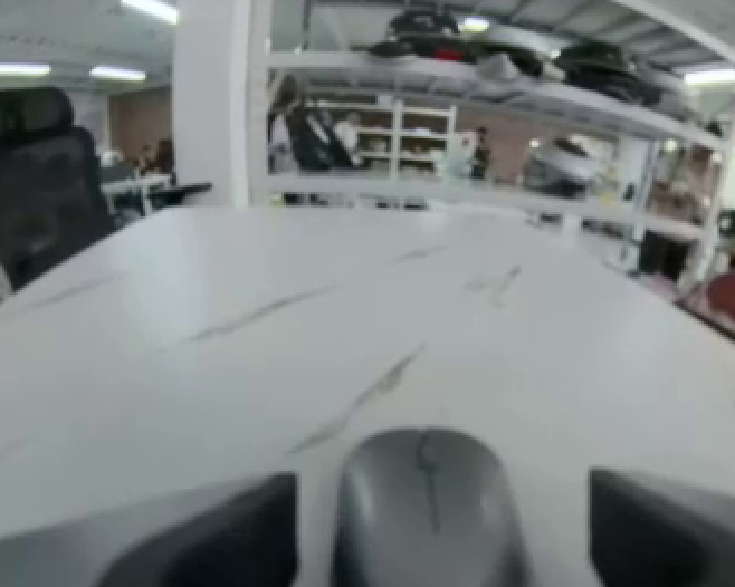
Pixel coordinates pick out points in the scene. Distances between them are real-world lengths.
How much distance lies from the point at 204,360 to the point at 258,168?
1095 millimetres

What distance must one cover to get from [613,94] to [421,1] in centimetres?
94.5

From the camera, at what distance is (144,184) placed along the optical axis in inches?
162.36

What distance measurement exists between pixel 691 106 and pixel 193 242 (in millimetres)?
1641

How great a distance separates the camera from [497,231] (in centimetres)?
53.2

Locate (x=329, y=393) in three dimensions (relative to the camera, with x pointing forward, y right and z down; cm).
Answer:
(16.9, -2.0, 5.0)

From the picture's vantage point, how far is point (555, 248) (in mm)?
447

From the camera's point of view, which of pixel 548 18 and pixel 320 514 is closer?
pixel 320 514

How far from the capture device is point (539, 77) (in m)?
0.898

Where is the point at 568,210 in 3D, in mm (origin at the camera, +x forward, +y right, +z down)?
(1125, 754, -332)

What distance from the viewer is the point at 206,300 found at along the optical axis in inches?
10.53

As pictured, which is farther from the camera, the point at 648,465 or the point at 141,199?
the point at 141,199

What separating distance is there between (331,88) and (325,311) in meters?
1.555

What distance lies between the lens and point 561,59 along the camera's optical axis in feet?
3.424

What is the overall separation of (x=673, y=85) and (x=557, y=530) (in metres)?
1.631

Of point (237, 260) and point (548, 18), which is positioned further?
point (548, 18)

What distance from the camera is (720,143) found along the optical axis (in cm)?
87.2

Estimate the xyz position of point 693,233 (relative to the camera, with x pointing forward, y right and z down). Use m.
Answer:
(1.042, 1.401, -0.296)

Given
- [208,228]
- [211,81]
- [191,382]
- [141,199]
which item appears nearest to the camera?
[191,382]

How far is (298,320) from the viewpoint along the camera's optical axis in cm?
24.0

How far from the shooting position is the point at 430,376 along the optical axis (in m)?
0.180

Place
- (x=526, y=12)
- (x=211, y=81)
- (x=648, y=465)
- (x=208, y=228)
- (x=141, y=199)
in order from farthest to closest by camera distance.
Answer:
(x=141, y=199) > (x=526, y=12) > (x=211, y=81) > (x=208, y=228) > (x=648, y=465)

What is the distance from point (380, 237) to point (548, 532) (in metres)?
0.391
